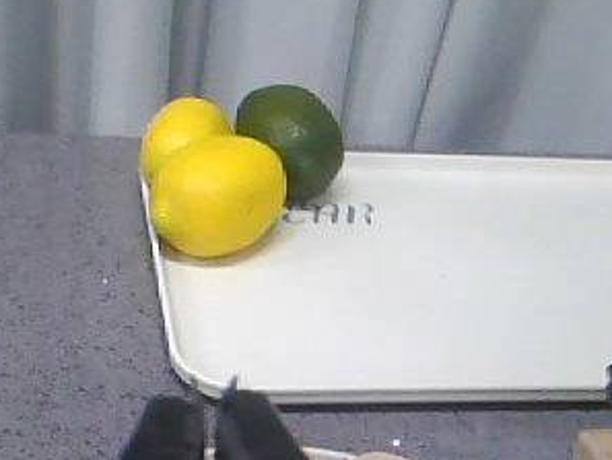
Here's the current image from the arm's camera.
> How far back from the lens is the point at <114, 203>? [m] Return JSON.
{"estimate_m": 0.600}
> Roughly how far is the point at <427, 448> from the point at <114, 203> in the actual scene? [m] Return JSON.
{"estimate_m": 0.259}
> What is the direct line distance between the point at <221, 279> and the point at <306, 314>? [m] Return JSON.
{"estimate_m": 0.051}
